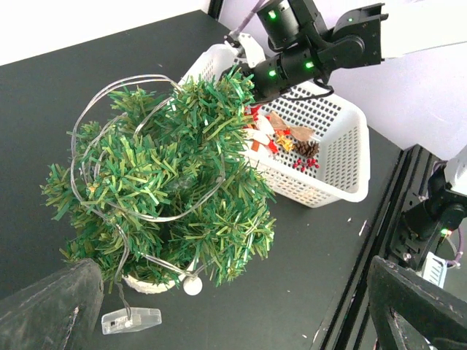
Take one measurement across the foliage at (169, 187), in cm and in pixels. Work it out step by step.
Actual size ≈ 14.9 cm
Opposite edges: (55, 207), (257, 172)
Size in pixels = √((257 − 55)² + (207 − 172)²) = 205 px
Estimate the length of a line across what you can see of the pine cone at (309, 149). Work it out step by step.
Actual size ≈ 4.7 cm
Opposite edges: (295, 149), (318, 149)
Size in pixels = 318 − 295 = 23 px
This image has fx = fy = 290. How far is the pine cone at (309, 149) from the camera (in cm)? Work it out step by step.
Distance = focal length × actual size ÷ size in pixels = 290 × 4.7 ÷ 23 = 59.3 cm
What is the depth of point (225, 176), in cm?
23.5
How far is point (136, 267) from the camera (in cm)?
22.4
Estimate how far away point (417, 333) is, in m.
0.080
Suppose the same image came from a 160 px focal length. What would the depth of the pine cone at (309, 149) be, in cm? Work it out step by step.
Distance = focal length × actual size ÷ size in pixels = 160 × 4.7 ÷ 23 = 32.7 cm
